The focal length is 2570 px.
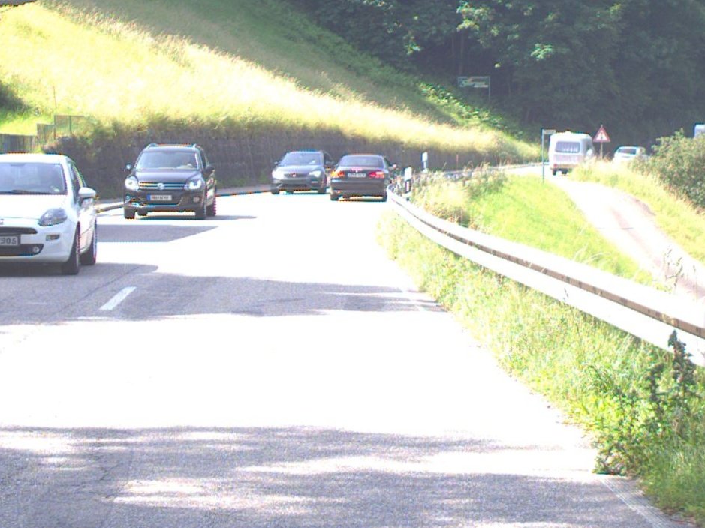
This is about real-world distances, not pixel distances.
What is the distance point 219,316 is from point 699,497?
1296 cm

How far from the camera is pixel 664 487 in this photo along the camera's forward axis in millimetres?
11822

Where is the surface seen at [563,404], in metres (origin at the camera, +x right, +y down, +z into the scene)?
(1.30, 0.86, 15.91)

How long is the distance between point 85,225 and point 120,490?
780 inches

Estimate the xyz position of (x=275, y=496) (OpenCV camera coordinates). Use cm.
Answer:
(-34, 104, 1164)

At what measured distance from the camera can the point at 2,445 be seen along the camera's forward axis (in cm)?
1347

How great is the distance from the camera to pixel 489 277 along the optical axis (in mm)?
25040

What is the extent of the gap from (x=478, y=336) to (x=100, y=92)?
55.1 meters

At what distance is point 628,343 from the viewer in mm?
16561

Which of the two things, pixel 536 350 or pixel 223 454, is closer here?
pixel 223 454

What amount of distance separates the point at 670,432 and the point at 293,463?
6.28ft

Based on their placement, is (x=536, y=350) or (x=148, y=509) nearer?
(x=148, y=509)

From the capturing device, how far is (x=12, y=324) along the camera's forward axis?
22.5 meters

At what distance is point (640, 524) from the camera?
10872 millimetres

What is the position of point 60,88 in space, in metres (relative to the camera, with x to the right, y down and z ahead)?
(-8.42, -5.02, 74.04)

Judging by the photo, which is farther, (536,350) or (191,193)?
(191,193)

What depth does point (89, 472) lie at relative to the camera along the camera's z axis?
1247 cm

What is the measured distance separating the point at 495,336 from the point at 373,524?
1080cm

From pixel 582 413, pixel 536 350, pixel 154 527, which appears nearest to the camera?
pixel 154 527

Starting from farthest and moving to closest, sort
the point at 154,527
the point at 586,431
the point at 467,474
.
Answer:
the point at 586,431
the point at 467,474
the point at 154,527

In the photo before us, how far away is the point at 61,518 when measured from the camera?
35.4 ft

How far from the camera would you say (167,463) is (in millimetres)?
12750

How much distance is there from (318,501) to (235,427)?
3.12m
